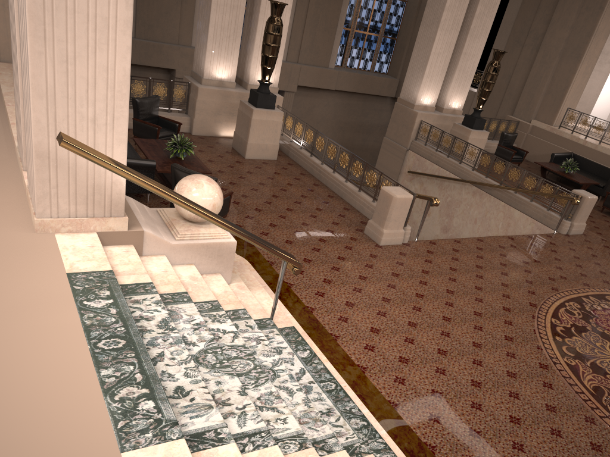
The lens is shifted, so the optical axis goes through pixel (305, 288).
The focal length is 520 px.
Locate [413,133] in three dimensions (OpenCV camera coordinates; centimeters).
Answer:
(286, -408, 1379)

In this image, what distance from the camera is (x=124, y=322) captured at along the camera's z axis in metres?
3.58

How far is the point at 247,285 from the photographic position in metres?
5.93

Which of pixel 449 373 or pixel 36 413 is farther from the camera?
pixel 449 373

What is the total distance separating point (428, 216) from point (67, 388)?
11766 millimetres

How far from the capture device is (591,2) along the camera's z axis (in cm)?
1438

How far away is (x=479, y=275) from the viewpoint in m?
7.91

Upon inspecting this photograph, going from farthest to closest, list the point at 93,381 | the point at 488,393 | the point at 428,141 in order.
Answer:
the point at 428,141, the point at 488,393, the point at 93,381

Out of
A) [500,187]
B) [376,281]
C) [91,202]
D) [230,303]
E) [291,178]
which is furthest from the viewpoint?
[500,187]

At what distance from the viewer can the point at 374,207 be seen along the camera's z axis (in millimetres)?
8828

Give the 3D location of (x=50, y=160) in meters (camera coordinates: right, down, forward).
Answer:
(-1.99, -1.00, 4.10)

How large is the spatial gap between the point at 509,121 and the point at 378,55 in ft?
23.8

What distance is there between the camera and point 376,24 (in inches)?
789

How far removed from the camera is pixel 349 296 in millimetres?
6518

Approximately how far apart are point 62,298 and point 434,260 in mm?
5730

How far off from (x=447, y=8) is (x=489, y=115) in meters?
5.78

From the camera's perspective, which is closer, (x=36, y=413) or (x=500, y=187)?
(x=36, y=413)

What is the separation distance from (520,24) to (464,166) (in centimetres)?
707

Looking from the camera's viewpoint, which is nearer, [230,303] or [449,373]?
[230,303]

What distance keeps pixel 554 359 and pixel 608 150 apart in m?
10.5

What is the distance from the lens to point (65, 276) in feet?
12.8

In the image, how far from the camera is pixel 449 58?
44.0 ft

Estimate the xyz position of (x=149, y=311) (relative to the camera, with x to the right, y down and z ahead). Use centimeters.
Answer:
(-118, 17, 397)
